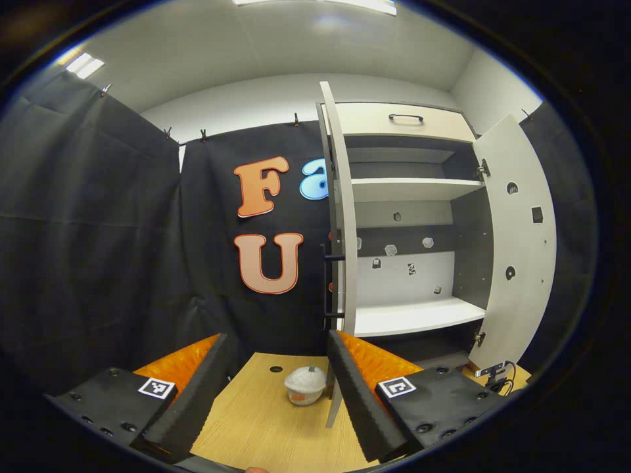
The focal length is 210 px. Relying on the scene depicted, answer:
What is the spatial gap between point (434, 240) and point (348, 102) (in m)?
0.68

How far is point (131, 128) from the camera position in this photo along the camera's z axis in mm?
494

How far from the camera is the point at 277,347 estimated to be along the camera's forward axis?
0.91m

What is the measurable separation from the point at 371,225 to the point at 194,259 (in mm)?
797

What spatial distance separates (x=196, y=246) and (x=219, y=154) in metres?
0.54

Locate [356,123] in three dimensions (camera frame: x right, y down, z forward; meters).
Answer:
(0.134, -0.369, 0.523)

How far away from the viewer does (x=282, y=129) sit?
0.91 meters

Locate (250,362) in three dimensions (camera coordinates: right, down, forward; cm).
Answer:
(-27.1, 66.5, 76.9)

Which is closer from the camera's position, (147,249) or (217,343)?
(217,343)

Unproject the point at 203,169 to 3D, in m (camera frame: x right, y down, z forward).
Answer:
(-0.535, -0.380, 0.877)

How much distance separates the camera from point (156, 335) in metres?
0.57

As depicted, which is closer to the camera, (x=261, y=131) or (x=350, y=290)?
(x=350, y=290)

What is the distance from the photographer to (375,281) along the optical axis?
2.636ft

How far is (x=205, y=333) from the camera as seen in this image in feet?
2.65

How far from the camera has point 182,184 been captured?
86.5 cm

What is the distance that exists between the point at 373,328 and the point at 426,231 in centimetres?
51.2

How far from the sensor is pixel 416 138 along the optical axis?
1.768 feet

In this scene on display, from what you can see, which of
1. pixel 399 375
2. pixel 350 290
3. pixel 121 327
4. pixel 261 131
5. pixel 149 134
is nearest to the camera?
pixel 399 375

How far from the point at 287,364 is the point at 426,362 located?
598mm

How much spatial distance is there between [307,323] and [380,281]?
1.327ft

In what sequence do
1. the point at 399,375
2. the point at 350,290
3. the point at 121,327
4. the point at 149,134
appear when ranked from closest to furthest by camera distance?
the point at 399,375, the point at 350,290, the point at 121,327, the point at 149,134

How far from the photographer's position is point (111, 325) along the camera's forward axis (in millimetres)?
372

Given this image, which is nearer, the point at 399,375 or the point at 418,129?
the point at 399,375
